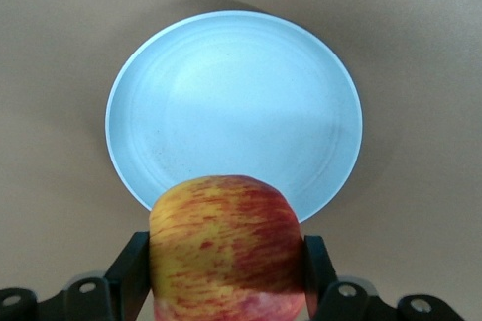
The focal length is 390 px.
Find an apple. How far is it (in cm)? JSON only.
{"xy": [227, 277], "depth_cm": 13.0}
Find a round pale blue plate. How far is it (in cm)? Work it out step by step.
Position in the image: (230, 92)
Opposite edges: (108, 102), (361, 122)
Size in the image = √((361 − 108)² + (122 − 102)²) = 254 px
True size ≈ 19.3 cm
Distance from the camera = focal length × true size ÷ size in the image = 390 × 19.3 ÷ 254 = 29.6 cm
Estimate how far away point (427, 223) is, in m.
0.375
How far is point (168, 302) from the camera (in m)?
0.133
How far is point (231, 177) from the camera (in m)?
0.154
